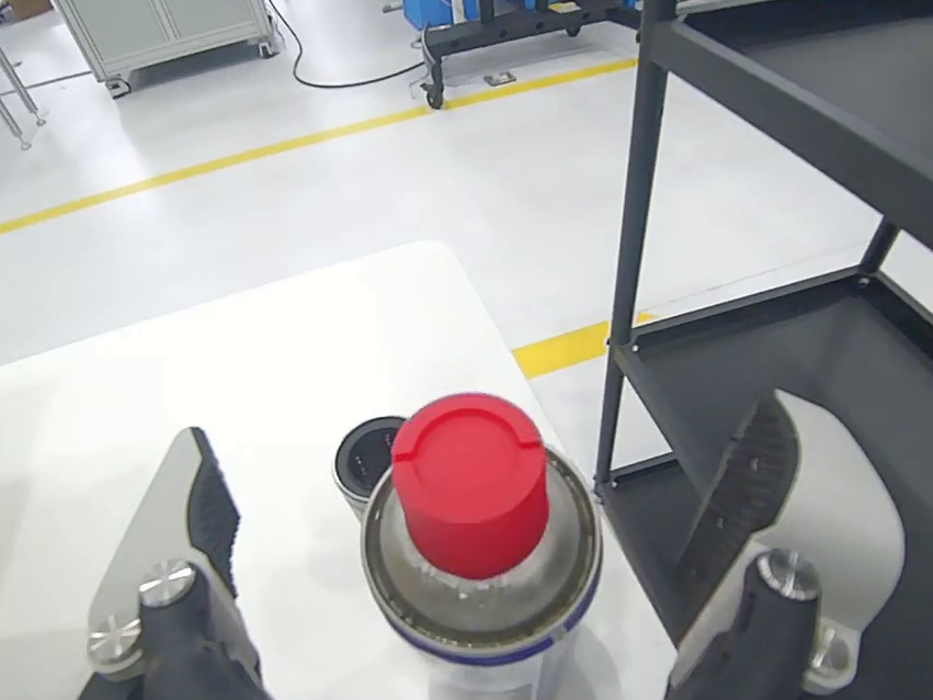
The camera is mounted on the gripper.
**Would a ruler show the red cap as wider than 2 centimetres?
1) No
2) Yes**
2)

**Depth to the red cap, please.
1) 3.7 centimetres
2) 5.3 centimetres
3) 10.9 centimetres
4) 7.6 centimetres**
3)

